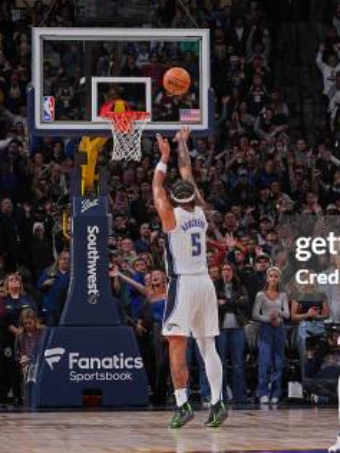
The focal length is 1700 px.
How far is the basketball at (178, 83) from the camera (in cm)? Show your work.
Opposite edges: (176, 66), (176, 96)
Actual span ≈ 31.9 cm
Apparent span = 96 − 66 = 30 px
Distance = focal length × actual span / apparent span = 1700 × 31.9 / 30 = 1807.7 cm
